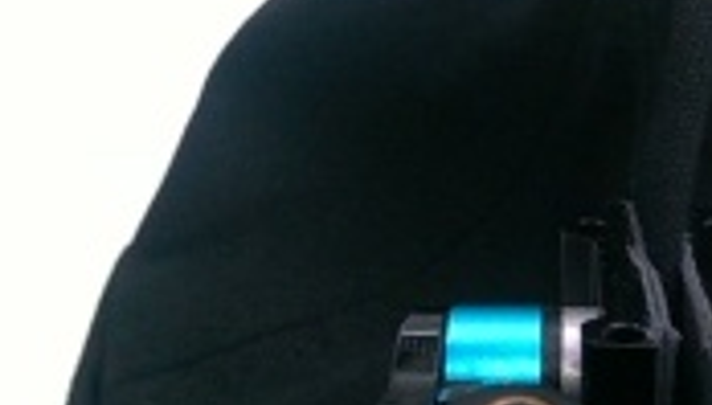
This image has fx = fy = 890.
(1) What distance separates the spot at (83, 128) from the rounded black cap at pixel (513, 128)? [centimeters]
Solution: 15 centimeters.
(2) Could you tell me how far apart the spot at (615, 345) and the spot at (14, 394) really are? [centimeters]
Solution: 15 centimeters.
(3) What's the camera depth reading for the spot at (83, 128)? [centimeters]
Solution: 27 centimeters.
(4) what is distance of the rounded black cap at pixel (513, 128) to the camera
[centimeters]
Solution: 16 centimeters.
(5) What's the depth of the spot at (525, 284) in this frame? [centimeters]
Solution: 16 centimeters.
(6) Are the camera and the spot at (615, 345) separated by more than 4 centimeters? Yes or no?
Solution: Yes.
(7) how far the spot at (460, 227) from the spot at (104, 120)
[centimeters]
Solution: 14 centimeters.
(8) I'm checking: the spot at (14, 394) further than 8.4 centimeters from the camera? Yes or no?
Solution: Yes.
